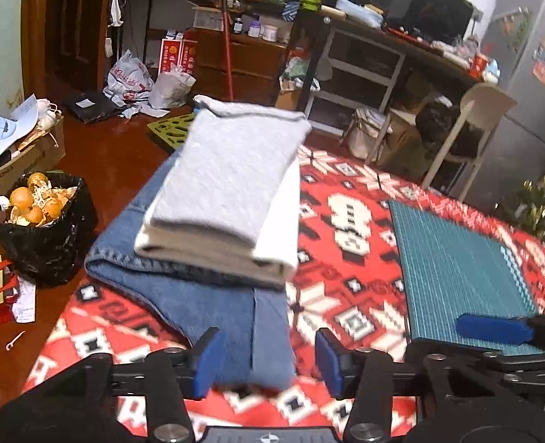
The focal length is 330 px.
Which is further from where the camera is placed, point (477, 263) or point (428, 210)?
point (428, 210)

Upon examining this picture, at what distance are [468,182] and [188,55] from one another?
1.609m

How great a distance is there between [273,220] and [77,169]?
3.980 ft

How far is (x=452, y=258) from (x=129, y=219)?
0.453 m

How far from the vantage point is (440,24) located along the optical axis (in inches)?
62.17

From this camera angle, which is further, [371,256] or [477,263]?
[477,263]

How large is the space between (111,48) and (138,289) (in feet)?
6.143

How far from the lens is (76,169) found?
3.898 feet

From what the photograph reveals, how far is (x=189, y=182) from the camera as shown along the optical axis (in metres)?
0.277

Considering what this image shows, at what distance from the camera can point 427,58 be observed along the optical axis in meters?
1.444

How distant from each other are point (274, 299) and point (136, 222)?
15.8 centimetres

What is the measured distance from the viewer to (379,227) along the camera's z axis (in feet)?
1.539

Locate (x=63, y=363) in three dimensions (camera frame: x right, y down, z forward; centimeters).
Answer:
(-17.1, 11.0, 21.3)

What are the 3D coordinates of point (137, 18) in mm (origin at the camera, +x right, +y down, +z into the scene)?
(-905, -1423, 1828)

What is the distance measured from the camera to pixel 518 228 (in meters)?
1.426

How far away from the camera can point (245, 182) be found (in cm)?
29.5

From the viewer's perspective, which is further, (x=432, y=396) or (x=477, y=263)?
(x=477, y=263)

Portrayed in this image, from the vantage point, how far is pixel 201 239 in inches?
10.73

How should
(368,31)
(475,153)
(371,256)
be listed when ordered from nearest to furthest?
(371,256), (475,153), (368,31)

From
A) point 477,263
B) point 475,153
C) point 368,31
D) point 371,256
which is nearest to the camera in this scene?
point 371,256

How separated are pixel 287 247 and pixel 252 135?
0.128 meters

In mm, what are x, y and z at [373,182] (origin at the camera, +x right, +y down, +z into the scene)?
(179, -72, 569)

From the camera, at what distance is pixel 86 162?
123.1 cm
